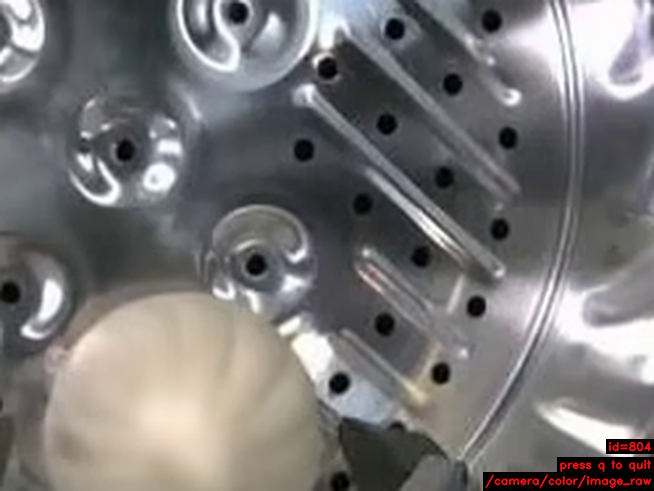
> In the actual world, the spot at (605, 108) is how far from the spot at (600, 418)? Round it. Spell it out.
nine centimetres
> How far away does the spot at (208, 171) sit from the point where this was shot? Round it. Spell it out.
twenty-five centimetres
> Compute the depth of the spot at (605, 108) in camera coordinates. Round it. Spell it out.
twenty-eight centimetres
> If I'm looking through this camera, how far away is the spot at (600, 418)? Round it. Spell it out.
twenty-five centimetres
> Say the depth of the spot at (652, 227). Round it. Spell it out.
twenty-six centimetres
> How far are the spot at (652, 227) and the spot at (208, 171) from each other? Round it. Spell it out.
twelve centimetres
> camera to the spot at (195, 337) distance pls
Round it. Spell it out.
twenty-four centimetres
